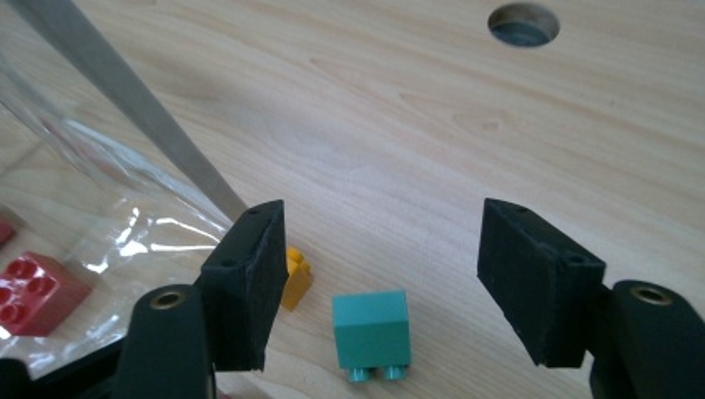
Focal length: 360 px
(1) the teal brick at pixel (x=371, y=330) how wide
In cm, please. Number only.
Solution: 3.1
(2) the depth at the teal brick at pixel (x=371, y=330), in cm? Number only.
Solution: 14.9
